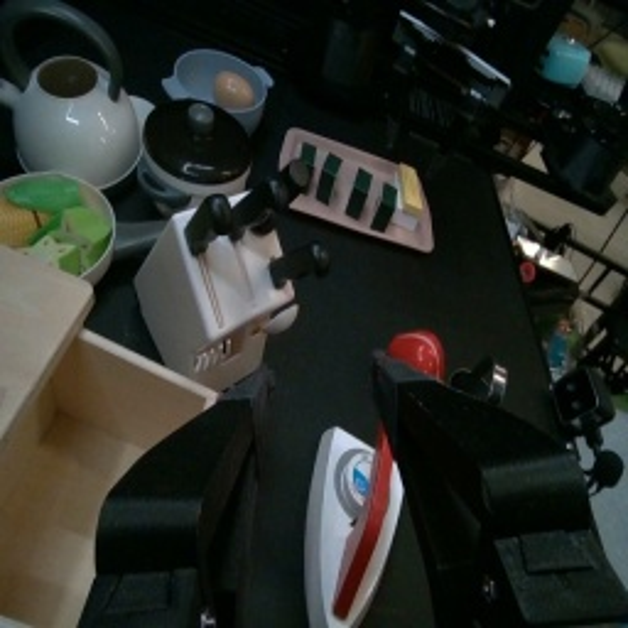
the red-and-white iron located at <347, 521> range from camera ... 24.1 cm
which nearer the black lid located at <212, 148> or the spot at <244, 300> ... The spot at <244, 300>
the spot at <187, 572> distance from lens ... 6.9 cm
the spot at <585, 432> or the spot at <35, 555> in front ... The spot at <35, 555>
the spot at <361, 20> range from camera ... 47.2 cm
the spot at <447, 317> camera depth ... 38.1 cm
